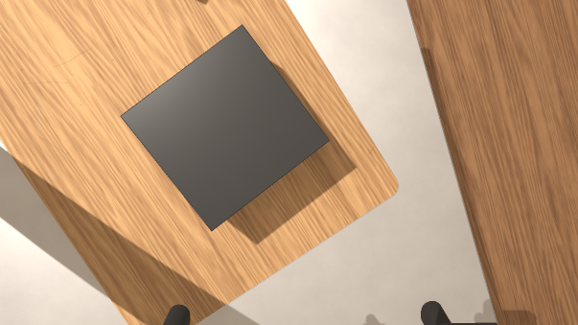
i need the depth for the spot at x=53, y=124
(a) 652 mm (b) 445 mm (c) 954 mm (d) 1396 mm
b
does the box at pixel x=225, y=127 sit further than 500 mm away from the lens
(a) No (b) Yes
a
Tell me how far into the scene the spot at x=120, y=216 sits, measured from the camera.
(a) 453 mm (b) 2187 mm (c) 996 mm
a
How far does the spot at x=268, y=98 lie from the point of view of this shot?
(a) 376 mm (b) 811 mm
a
Along the viewing direction, how far away is the spot at x=358, y=107?
(a) 464 mm (b) 254 mm
a
